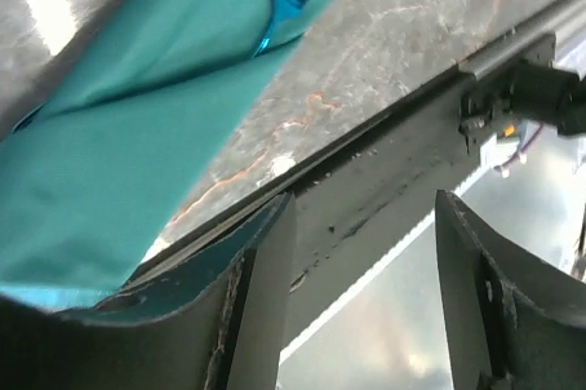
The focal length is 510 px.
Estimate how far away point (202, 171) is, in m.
0.268
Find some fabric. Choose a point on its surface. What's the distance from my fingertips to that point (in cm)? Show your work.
Where the fingertips would meet: at (364, 201), depth ≈ 14.9 cm
Fabric: at (66, 209), depth ≈ 21.1 cm
Ahead = object depth − fingertip depth = 21.1 − 14.9 = 6.2 cm
Right of the fingertips ≈ -12.6 cm
Down from the fingertips ≈ 1.2 cm
Straight-line distance = √(ahead² + right² + down²) = √(6.2² + (-12.6)² + 1.2²) = 14.1 cm
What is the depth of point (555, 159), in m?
0.758
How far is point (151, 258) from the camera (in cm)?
27.6
